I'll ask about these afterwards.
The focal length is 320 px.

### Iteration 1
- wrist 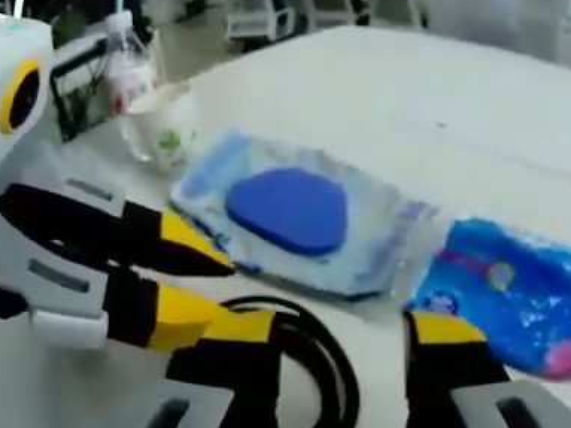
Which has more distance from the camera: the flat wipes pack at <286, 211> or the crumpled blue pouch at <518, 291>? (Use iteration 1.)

The flat wipes pack is more distant.


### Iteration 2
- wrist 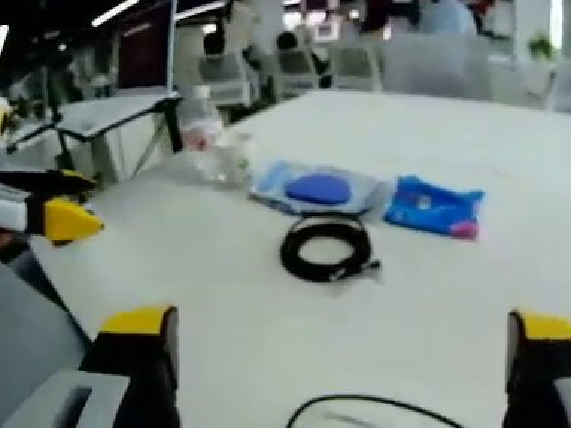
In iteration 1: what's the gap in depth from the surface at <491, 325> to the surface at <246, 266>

6.7 cm.

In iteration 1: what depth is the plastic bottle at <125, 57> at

Roughly 28.5 cm from the viewpoint.

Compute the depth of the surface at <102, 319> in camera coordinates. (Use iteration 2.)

About 31.8 cm.

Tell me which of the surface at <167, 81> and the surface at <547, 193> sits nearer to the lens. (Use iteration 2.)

The surface at <547, 193>, I think.

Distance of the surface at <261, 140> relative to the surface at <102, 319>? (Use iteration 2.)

It comes to 57.1 cm.

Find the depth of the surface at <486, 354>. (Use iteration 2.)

I'd say 21.9 cm.

